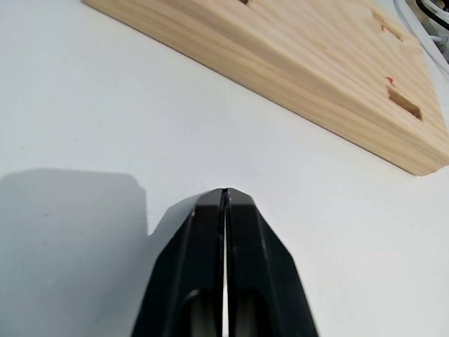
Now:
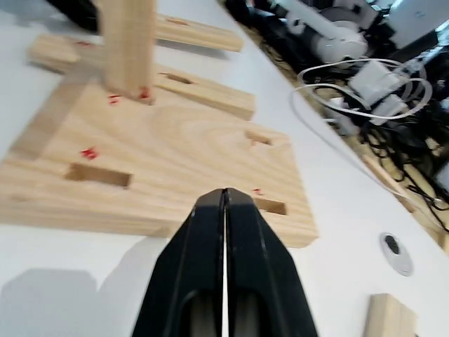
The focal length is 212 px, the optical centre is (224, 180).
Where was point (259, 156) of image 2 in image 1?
[390, 45]
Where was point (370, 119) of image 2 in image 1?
out of view
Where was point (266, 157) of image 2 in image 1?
[397, 49]
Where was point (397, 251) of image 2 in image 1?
out of view
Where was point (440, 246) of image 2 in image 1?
out of view
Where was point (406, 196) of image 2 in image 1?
out of view
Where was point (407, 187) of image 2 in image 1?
out of view
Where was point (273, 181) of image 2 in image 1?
[406, 79]
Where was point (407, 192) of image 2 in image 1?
out of view
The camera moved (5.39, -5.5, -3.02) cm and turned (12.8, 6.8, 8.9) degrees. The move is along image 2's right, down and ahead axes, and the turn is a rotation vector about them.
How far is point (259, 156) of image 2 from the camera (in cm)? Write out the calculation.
Same point in image 1: (390, 45)
Lens distortion: small
With the camera's turn undone = (390, 45) rotated by (-12.8, -6.8, -8.9) degrees = (323, 93)
Parallax in x = 323 - 259 = 64 px
Pixels from centre = 323 - 224 = 99 px
Depth = (focal length * move right - pixels from centre * move ahead) / parallax = (212 * 5.39 - 99 * (-3.02)) / 64 = (1142.68 - (-298.98)) / 64 = 1441.66 / 64 = 22.5 cm
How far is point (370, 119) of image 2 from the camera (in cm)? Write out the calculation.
Same point in image 1: out of view, so can't triangulate
Estimated depth ~ 42.5 cm
